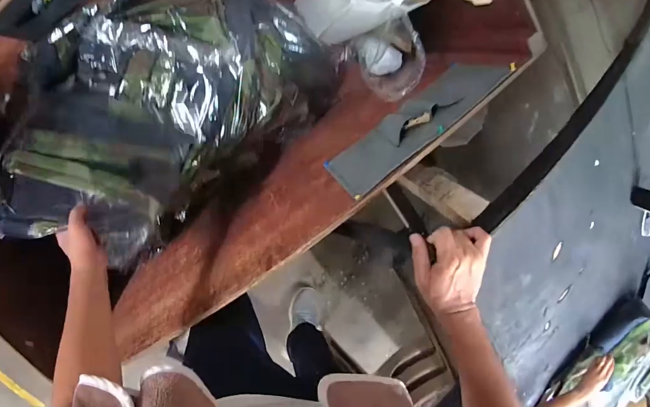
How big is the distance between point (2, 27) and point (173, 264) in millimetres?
631

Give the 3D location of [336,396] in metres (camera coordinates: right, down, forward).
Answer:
(0.015, 0.138, 0.254)

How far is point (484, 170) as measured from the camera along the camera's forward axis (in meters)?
1.504

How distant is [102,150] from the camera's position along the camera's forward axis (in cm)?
65.5

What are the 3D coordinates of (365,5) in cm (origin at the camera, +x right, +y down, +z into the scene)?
(9.8, -39.3, 71.1)

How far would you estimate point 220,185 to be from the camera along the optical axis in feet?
3.305

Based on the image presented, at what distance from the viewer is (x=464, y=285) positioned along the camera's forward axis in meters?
0.513

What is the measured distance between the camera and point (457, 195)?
664mm

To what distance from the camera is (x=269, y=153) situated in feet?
3.378

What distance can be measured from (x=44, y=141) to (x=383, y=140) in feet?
2.240

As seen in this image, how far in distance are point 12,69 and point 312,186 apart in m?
0.709

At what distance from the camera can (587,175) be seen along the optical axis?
572 mm

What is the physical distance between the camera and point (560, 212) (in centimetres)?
57.3

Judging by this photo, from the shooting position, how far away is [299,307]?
1.402 m

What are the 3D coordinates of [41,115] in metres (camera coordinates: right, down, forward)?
(-0.604, -0.188, 0.656)
